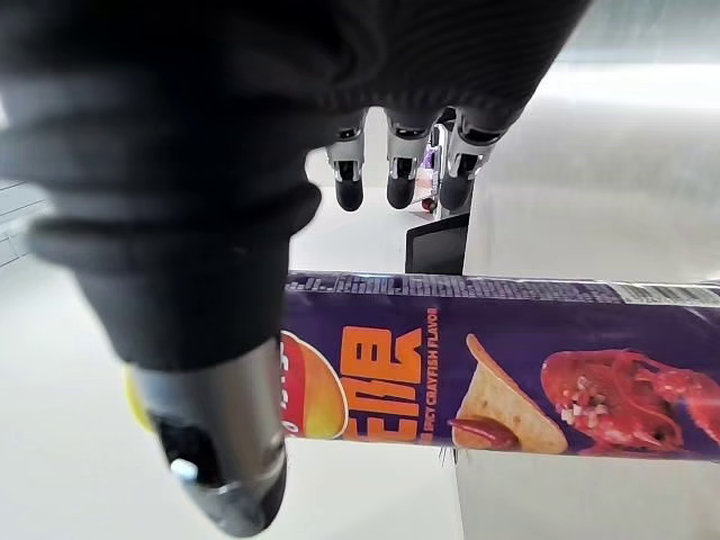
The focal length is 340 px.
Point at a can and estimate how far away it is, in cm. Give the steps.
Location: (506, 365)
Opposite edges: (498, 450), (504, 280)
Size in pixels = √((504 − 498)² + (450 − 280)²) = 170 px
Real size ≈ 4.9 cm
Distance = focal length × real size ÷ size in pixels = 340 × 4.9 ÷ 170 = 9.8 cm
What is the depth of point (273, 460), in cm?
7.5
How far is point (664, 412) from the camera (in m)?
0.09
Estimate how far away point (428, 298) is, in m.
0.10
